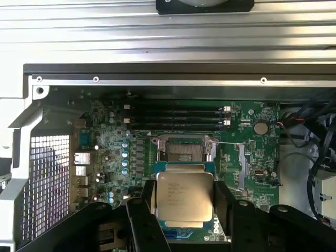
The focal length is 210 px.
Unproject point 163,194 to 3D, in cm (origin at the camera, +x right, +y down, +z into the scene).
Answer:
(-0.3, 4.5, 14.1)

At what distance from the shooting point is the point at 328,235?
7.8 centimetres

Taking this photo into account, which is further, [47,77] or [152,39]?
[152,39]

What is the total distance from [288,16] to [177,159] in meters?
0.269

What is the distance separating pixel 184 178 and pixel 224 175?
0.197 meters

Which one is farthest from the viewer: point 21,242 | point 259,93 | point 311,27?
point 311,27

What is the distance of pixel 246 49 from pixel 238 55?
0.052 feet

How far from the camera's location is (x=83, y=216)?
0.090 metres

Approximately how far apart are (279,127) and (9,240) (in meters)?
0.352

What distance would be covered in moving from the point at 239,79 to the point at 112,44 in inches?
9.31

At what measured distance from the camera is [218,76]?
0.560ft

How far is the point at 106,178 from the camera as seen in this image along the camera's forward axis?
1.067ft

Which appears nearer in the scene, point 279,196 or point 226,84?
point 226,84

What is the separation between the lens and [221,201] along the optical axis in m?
0.121

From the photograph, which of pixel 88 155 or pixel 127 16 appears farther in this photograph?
pixel 127 16

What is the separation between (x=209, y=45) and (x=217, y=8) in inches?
2.29

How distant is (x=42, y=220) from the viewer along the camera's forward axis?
0.743 feet

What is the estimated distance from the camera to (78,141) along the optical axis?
31.6cm

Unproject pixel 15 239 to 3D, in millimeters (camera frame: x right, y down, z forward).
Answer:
(-134, 98, 180)

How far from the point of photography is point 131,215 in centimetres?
9.0

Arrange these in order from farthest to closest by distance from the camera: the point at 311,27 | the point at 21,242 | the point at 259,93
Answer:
the point at 311,27 → the point at 259,93 → the point at 21,242

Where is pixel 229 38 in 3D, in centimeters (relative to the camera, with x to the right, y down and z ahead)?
(9.4, -13.6, 31.1)

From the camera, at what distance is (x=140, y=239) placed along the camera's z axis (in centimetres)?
7.2
